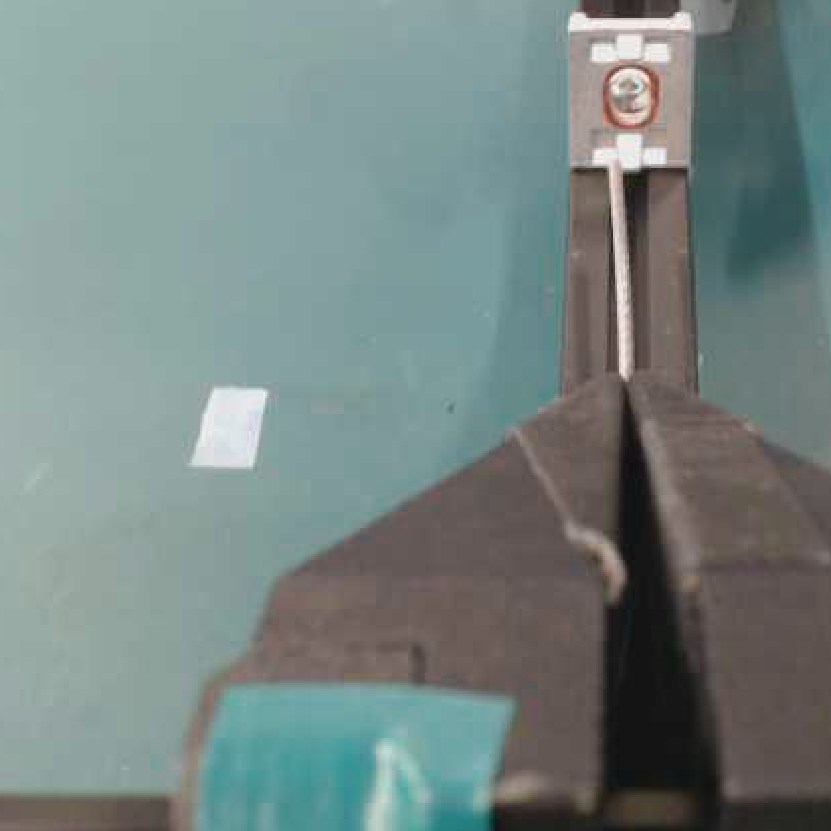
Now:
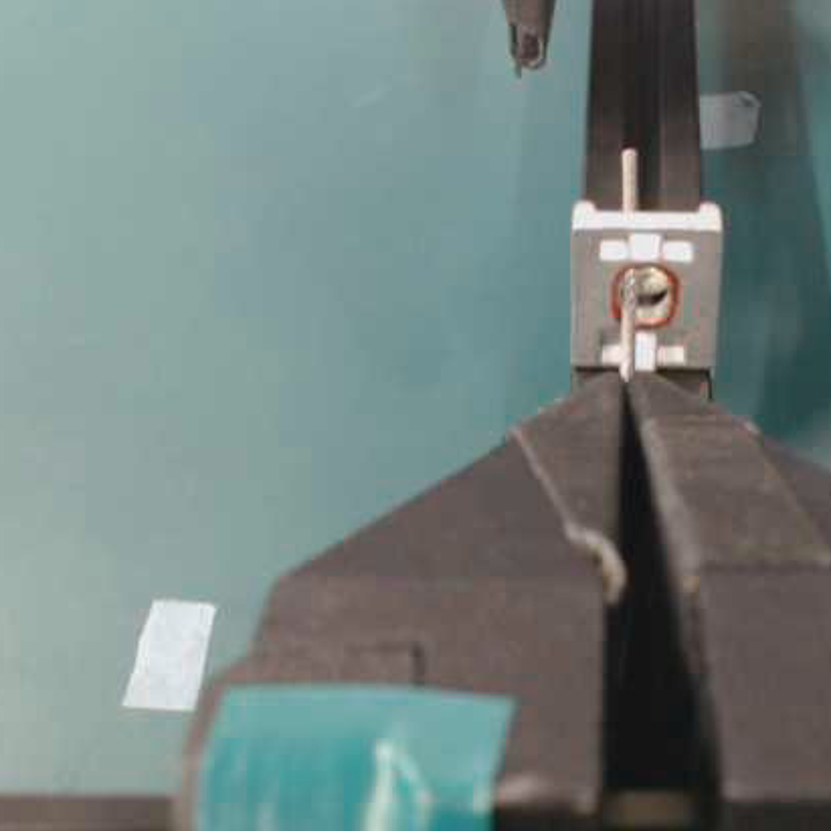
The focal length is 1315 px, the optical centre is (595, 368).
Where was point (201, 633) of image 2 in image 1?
[257, 412]
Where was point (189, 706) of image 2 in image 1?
[247, 466]
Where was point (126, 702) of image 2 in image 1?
[193, 462]
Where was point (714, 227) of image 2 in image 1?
[687, 27]
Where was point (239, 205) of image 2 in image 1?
[277, 84]
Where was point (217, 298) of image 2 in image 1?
[260, 157]
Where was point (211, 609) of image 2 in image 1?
[263, 393]
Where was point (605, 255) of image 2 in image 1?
[596, 58]
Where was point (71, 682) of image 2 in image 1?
[146, 449]
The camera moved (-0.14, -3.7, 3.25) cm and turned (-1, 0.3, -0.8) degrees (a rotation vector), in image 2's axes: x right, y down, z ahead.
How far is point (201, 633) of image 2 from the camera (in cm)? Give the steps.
In image 1: (257, 412)
Lens distortion: small
With the camera's turn undone = (257, 412) rotated by (1, -0.3, 0.8) degrees = (249, 384)
Parallax in y = 384 − 633 = -249 px
Pixels from centre = 384 − 368 = 16 px
Depth = (focal length × move down − pixels from centre × move ahead) / parallax = (1315 × (-3.7) − 16 × 3.25) / (-249) = (-4865.5 − 52) / (-249) = -4917.5 / (-249) = 19.7 cm
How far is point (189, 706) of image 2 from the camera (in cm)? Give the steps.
In image 1: (247, 466)
Lens distortion: small
With the camera's turn undone = (247, 466) rotated by (1, -0.3, 0.8) degrees = (239, 438)
Parallax in y = 438 − 706 = -268 px
Pixels from centre = 438 − 368 = 70 px
Depth = (focal length × move down − pixels from centre × move ahead) / parallax = (1315 × (-3.7) − 70 × 3.25) / (-268) = (-4865.5 − 227.5) / (-268) = -5093 / (-268) = 19.0 cm
